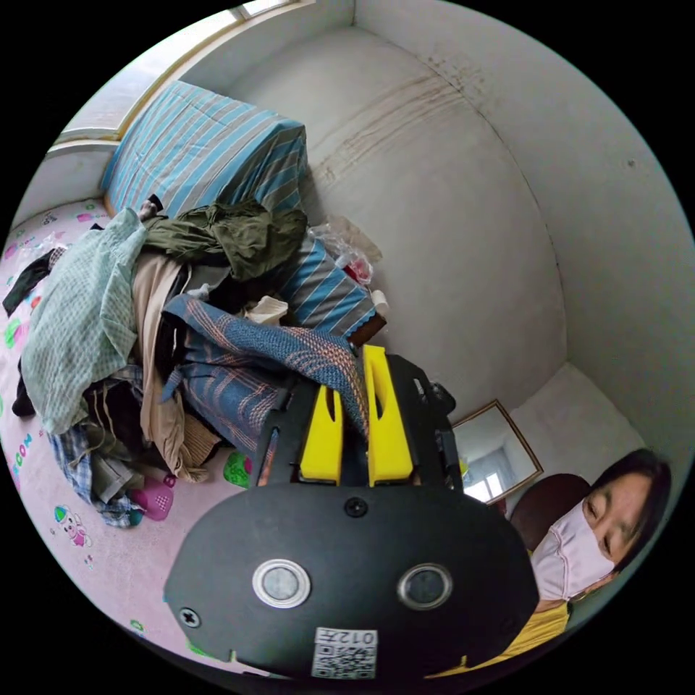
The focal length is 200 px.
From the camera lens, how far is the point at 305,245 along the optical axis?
0.77 m

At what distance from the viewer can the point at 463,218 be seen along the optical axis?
1.14 meters

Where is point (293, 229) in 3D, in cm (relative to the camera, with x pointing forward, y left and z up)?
(71.5, 22.3, 49.3)

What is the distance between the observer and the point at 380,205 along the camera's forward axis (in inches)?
43.44

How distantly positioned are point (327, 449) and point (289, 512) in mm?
27

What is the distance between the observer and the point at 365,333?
3.169ft

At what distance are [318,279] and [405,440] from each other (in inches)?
33.72

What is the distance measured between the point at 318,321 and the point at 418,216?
999 mm

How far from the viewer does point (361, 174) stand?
0.99 m

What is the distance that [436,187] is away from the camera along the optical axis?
1.03 meters

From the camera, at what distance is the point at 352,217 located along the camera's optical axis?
3.736 feet

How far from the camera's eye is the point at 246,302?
1.837 ft

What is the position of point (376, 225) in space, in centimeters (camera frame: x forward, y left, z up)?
(117.7, -17.9, 83.2)

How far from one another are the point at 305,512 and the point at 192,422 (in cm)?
60.1

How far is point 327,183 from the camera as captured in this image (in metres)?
1.01

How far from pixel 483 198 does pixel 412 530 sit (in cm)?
182.7

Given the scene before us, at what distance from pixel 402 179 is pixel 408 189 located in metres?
0.08

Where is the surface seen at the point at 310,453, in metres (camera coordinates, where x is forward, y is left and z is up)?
(0.067, 0.014, -0.035)
